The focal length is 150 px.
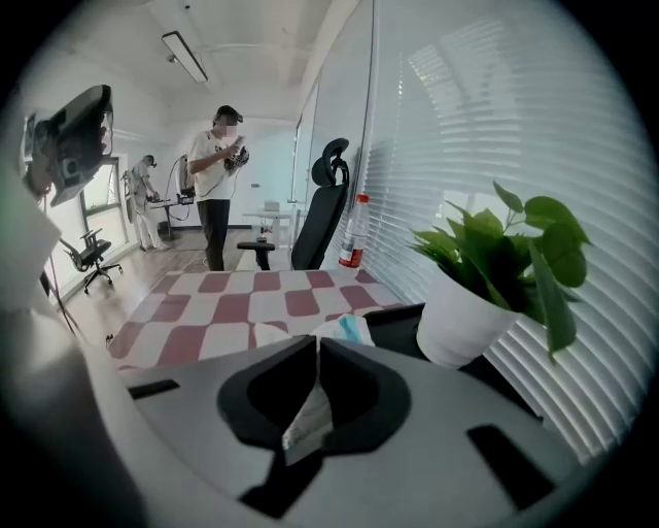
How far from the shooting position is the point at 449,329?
0.386 feet

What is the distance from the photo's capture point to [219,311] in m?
0.259

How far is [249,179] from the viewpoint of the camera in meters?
2.995

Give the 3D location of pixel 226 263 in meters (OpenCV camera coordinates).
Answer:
(-1.353, 0.004, 1.952)

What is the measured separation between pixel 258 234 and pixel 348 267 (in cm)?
310.2

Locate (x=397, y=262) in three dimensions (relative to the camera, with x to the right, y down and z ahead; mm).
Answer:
(226, -2, 447)

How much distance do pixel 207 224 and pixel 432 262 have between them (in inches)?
60.82

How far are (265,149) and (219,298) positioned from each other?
12.256 ft

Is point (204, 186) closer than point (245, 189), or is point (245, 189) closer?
point (204, 186)

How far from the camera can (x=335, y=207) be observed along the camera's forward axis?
0.436 metres

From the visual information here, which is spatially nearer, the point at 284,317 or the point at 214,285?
the point at 284,317

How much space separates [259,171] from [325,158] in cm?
334.1

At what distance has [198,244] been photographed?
7.671 ft

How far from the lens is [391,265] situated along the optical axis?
1.547 feet

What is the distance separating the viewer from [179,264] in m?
1.672

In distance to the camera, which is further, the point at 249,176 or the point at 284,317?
the point at 249,176

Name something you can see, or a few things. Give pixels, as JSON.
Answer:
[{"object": "thin white-and-teal packet", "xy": [309, 423]}]

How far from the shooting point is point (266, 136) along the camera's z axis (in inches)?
106.22
